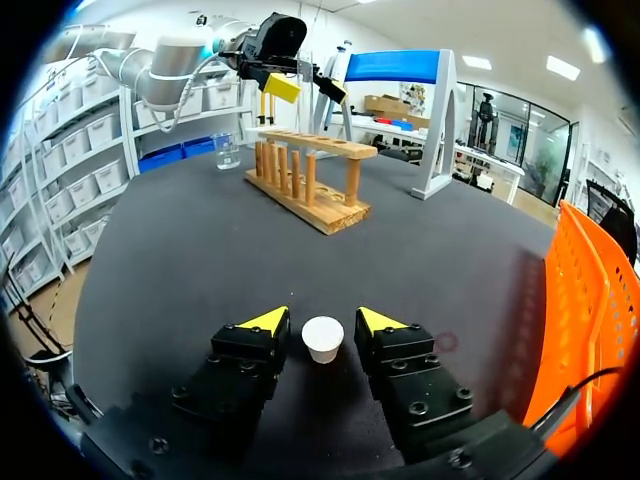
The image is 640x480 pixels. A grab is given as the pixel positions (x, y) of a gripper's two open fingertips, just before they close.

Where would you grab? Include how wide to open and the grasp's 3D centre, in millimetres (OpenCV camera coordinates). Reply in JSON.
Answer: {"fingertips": [[284, 346], [358, 347]], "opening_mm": 43, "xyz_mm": [-2, 66, 110]}

